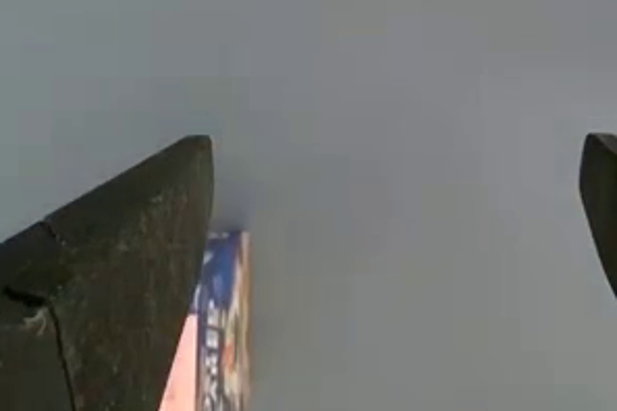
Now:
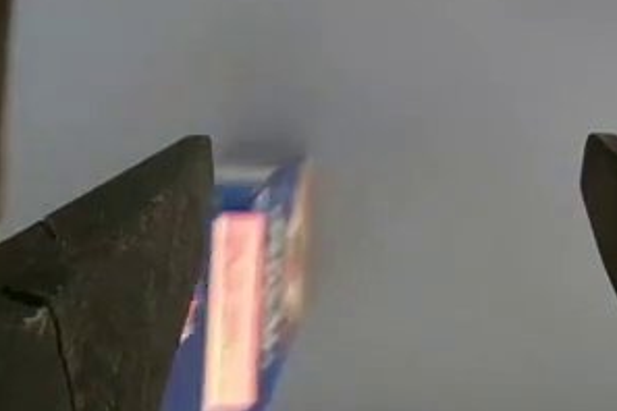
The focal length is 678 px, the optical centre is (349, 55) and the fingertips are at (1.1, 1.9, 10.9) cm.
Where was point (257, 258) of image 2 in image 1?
[197, 352]
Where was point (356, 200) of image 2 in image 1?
[296, 276]
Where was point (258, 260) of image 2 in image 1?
[197, 355]
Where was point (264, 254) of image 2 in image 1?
[203, 347]
